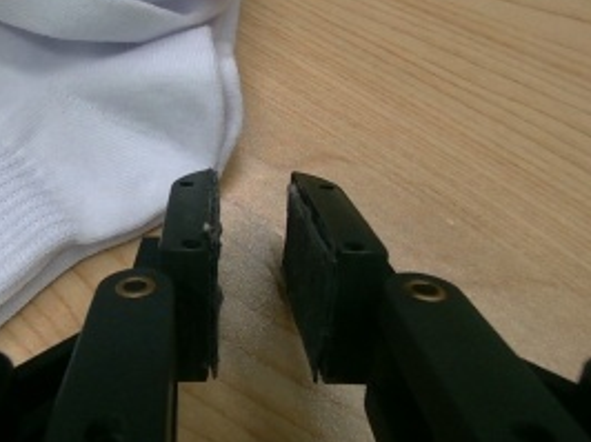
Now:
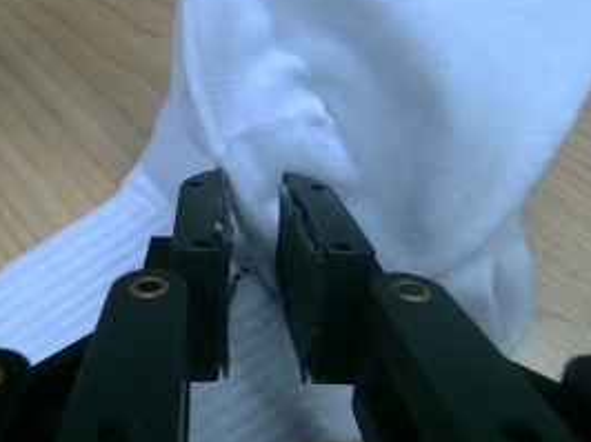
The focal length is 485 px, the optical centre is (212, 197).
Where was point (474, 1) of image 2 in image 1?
out of view
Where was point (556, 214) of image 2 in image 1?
[346, 81]
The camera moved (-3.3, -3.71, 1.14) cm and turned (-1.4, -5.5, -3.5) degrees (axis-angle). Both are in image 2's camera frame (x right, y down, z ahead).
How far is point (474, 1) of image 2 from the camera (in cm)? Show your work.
Same point in image 1: out of view, so can't triangulate
Estimated depth ≈ 8.5 cm
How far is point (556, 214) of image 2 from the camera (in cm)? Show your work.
Same point in image 1: (346, 81)
Lens distortion: small
With the camera's turn undone = (346, 81) rotated by (1.4, 5.5, 3.5) degrees = (406, 75)
Parallax in x = 406 − 556 = -150 px
Pixels from centre = 406 − 212 = 194 px
Depth = (focal length × move right − pixels from centre × move ahead) ÷ parallax = (485 × (-3.3) − 194 × 1.14) ÷ (-150) = (-1600.5 − 221.16) ÷ (-150) = -1821.66 ÷ (-150) = 12.1 cm
